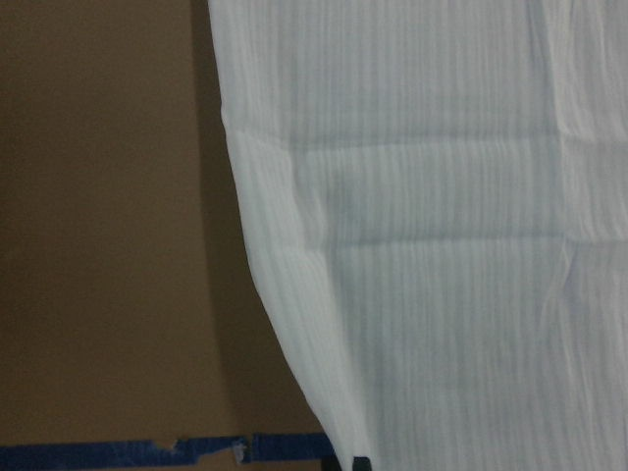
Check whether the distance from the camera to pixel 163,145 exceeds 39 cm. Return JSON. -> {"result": false}
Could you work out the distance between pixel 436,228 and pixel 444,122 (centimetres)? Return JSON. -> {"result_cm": 4.5}
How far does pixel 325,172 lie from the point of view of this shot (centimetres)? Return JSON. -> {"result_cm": 18.6}
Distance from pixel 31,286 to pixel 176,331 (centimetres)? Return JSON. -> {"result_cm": 5.8}
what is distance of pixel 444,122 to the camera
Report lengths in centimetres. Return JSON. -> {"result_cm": 19.1}
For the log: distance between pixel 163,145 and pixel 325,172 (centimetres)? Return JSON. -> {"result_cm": 6.6}
